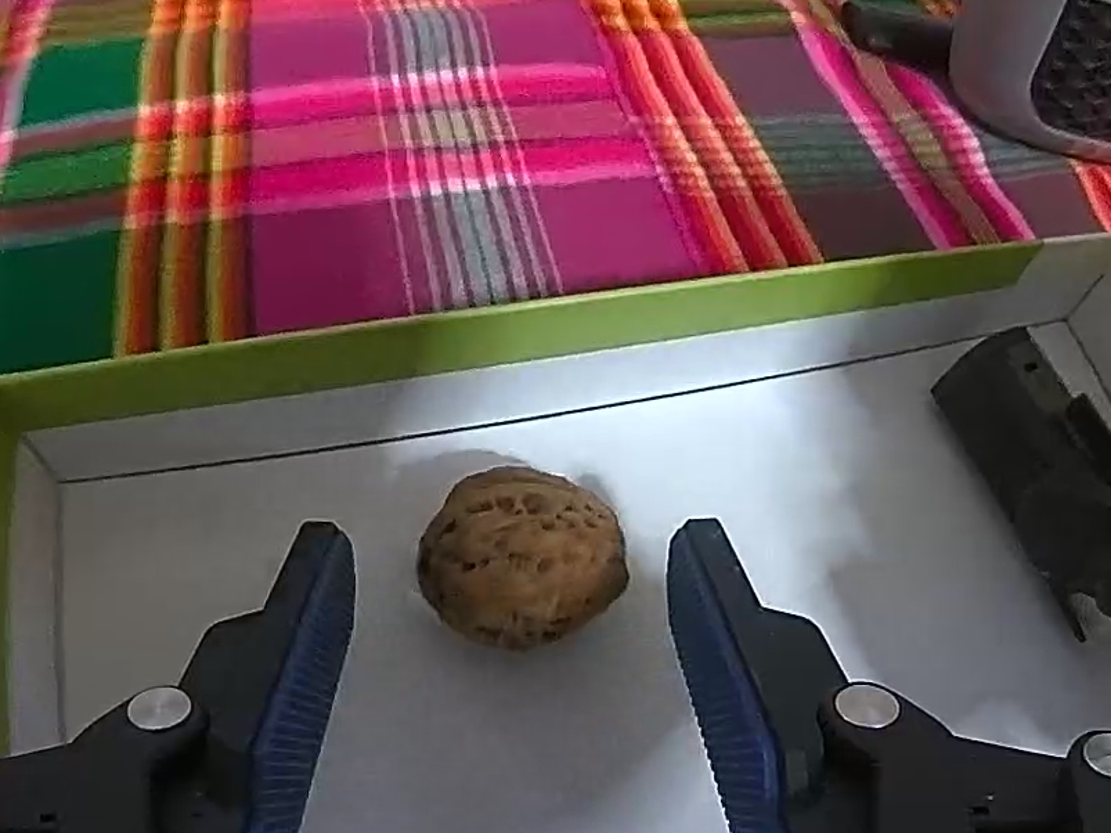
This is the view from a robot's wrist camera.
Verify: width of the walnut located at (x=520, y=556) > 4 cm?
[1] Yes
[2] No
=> 2
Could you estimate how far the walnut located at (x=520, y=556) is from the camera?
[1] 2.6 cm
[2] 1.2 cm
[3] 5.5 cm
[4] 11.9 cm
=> 4
